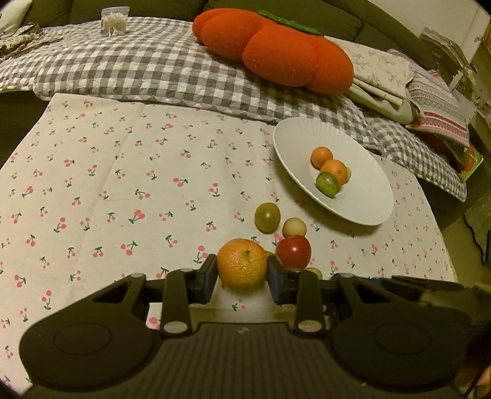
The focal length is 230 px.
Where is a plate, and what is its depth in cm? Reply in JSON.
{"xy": [362, 196], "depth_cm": 32.0}
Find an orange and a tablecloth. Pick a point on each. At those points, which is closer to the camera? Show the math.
Orange: at (241, 265), depth ~ 13.8 cm
Tablecloth: at (123, 184), depth ~ 23.2 cm
Depths: 13.8 < 23.2
Closer to the camera: orange
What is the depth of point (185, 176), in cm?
26.3
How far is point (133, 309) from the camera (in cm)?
6.7
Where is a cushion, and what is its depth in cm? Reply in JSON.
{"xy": [276, 52], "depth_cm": 30.2}
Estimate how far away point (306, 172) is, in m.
0.322
